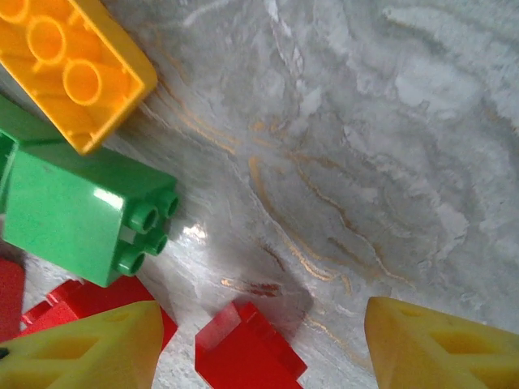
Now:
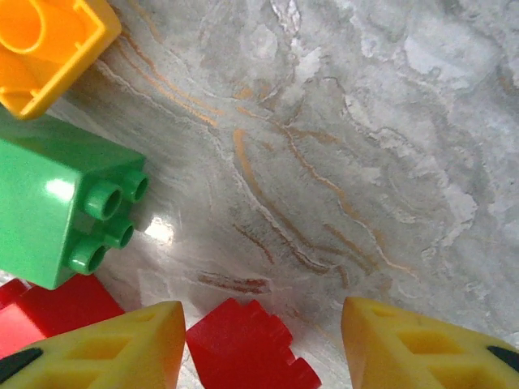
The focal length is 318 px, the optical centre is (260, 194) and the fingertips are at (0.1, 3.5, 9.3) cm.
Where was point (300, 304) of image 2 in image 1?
[309, 307]
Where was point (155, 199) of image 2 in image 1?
[185, 215]
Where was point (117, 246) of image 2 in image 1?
[154, 254]
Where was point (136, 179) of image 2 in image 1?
[169, 199]
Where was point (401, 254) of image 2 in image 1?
[399, 265]
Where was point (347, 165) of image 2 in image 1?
[347, 186]
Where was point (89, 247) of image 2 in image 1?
[132, 254]
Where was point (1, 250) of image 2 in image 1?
[64, 256]
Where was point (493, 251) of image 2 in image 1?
[486, 265]
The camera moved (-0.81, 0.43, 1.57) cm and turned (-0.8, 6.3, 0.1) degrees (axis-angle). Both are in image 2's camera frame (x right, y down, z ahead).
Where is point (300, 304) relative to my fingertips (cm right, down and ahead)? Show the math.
In image 1: (309, 307)
Lens distortion: small
With the camera's turn undone = (309, 307) rotated by (0.8, -6.3, -0.1) degrees = (274, 301)
Shift in x = 274 - 300 = -26 px
Pixels from centre = 274 - 260 = 14 px
Depth = (focal length * move right - pixels from centre * move ahead) / shift = (318 * (-0.81) - 14 * 1.57) / (-26) = (-257.58 - 21.98) / (-26) = -279.56 / (-26) = 10.8 cm
Right of the camera = (x - centre x) * depth / focal length = (300 - 260) * 10.8 / 318 = 1.4 cm
Down from the camera = (y - centre y) * depth / focal length = (304 - 194) * 10.8 / 318 = 3.7 cm
Offset = (right, down, depth) - fingertips = (1.4, 3.7, 10.8) - (0.1, 3.5, 9.3) = (1.3, 0.2, 1.5) cm
Between the fingers? maybe
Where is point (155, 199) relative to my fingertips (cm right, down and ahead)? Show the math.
In image 1: (185, 215)
Lens distortion: small
With the camera's turn undone = (185, 215) rotated by (0.8, -6.3, -0.1) degrees = (147, 211)
Shift in y = 211 - 199 = 12 px
Pixels from centre = 211 - 194 = 17 px
Depth = (focal length * move down - pixels from centre * move ahead) / shift = (318 * 0.43 - 17 * 1.57) / 12 = (136.74 - 26.69) / 12 = 110.05 / 12 = 9.2 cm
Right of the camera = (x - centre x) * depth / focal length = (155 - 260) * 9.2 / 318 = -3.0 cm
Down from the camera = (y - centre y) * depth / focal length = (199 - 194) * 9.2 / 318 = 0.1 cm
Offset = (right, down, depth) - fingertips = (-3.0, 0.1, 9.2) - (0.1, 3.5, 9.3) = (-3.1, -3.4, -0.1) cm
Between the fingers? no
